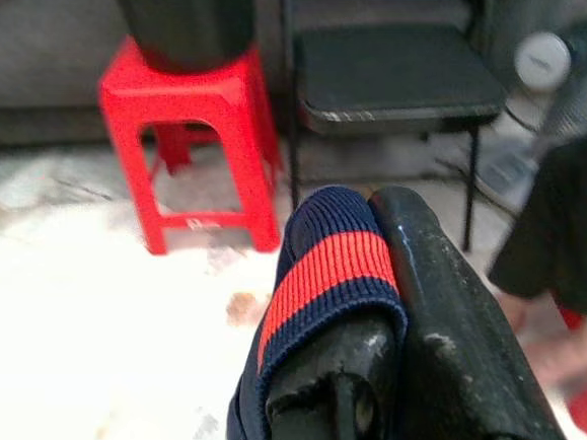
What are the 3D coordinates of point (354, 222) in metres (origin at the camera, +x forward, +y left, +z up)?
(0.071, -0.011, 0.000)

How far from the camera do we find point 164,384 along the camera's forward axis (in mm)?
817

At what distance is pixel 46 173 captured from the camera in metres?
1.240

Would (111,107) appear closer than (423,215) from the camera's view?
No

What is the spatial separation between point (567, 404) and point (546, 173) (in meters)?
0.470

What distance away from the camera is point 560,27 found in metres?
0.874

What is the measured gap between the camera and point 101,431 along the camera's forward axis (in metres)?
0.767

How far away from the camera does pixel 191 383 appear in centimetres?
81.5

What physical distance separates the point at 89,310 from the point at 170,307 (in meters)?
0.185

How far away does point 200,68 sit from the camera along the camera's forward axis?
2.442 ft

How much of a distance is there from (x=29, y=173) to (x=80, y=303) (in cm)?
53.3

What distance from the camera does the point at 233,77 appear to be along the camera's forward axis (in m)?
0.744

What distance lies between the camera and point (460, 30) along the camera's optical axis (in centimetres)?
90.1

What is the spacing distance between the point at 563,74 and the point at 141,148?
2.686ft

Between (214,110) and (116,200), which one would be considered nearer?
(214,110)

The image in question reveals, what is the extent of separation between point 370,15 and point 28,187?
1.043 meters

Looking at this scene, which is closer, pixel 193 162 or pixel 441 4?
pixel 441 4

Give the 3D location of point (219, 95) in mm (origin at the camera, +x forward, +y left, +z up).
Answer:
(726, 129, 218)

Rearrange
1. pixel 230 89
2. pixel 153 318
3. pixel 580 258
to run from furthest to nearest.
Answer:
1. pixel 153 318
2. pixel 230 89
3. pixel 580 258

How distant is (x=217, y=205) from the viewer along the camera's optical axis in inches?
43.96

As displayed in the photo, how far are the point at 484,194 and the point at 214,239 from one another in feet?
2.326

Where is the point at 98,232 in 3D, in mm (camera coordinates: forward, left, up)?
(1078, 502, -33)

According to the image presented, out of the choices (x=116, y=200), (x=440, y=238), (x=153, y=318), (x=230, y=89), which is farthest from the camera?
(x=116, y=200)
